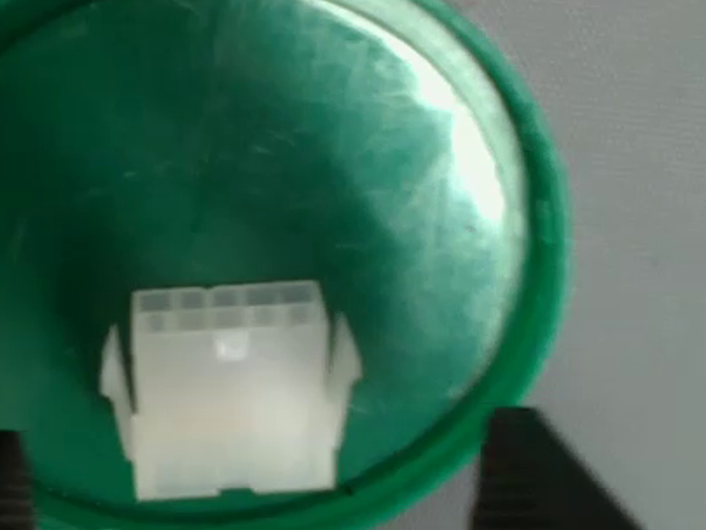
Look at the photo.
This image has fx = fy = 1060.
- How wide is the white terminal, for grasping purposes? In centimeters, please.
- About 3.0 centimeters.
- Work out how far the white terminal at (228, 392) is from the green lid at (201, 51). In centimeters, please.
- About 4.0 centimeters.
